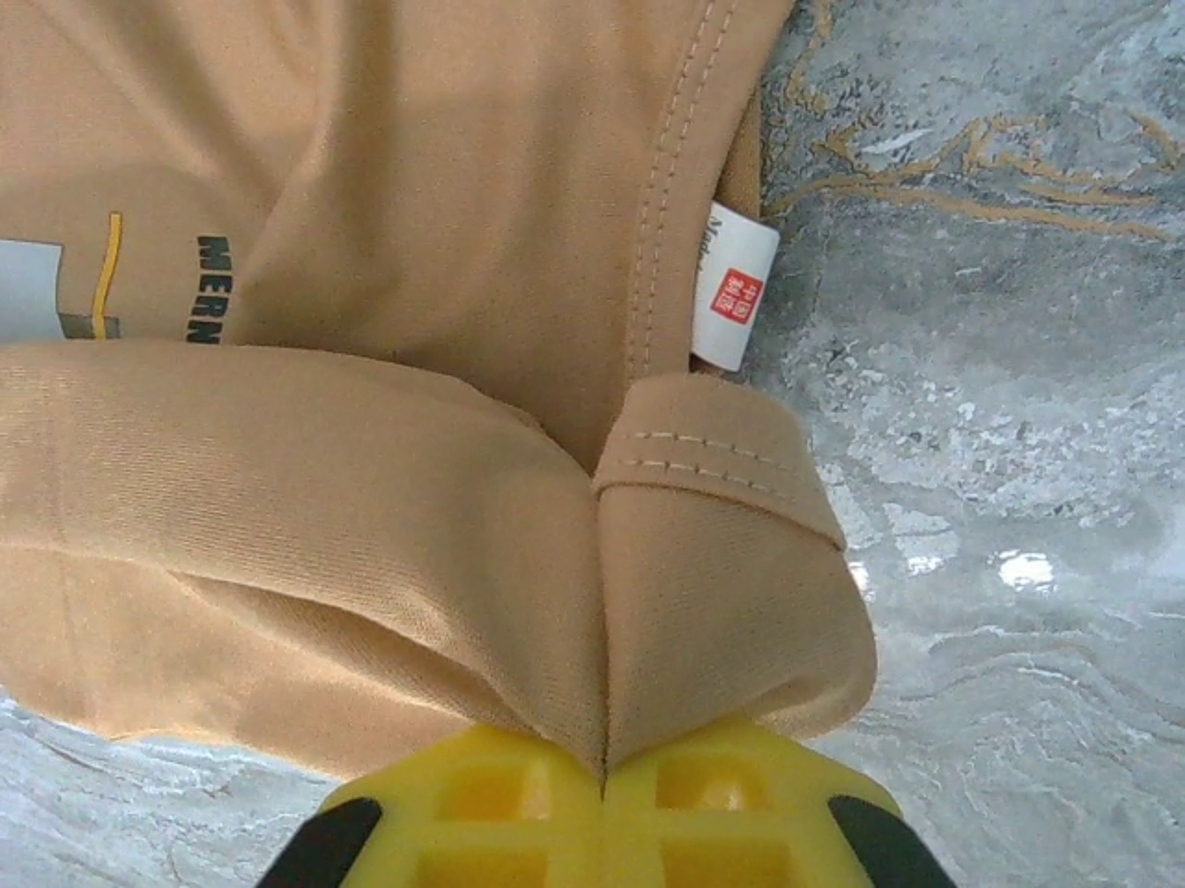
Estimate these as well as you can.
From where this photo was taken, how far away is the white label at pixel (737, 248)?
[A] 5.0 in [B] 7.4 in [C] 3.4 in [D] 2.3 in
[A] 5.0 in
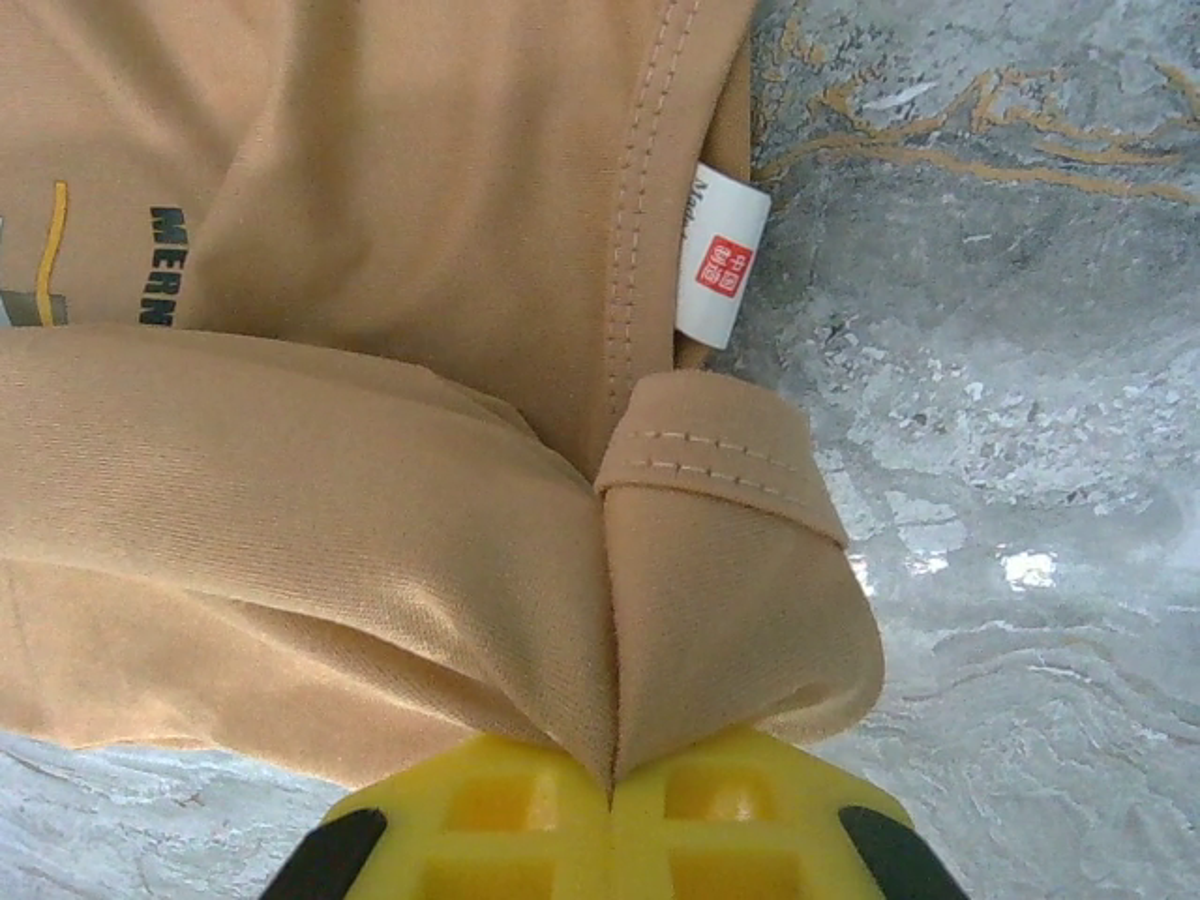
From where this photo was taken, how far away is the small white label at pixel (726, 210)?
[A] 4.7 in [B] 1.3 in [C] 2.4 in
[A] 4.7 in
